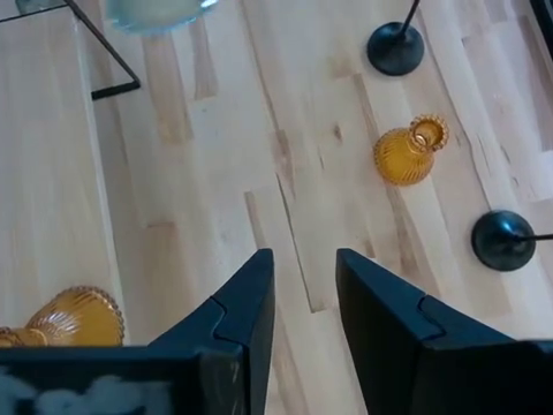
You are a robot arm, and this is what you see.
(1) From where this photo was taken, how far away is the spot at (151, 179)?
1: 45.9 cm
2: 31.1 cm
Solution: 1
(2) Need depth of the spot at (356, 36) from the camera.
1: 47.1 cm
2: 21.5 cm
Solution: 1
(3) Depth to the spot at (302, 191), please.
1: 44.7 cm
2: 31.8 cm
3: 22.6 cm
Solution: 1
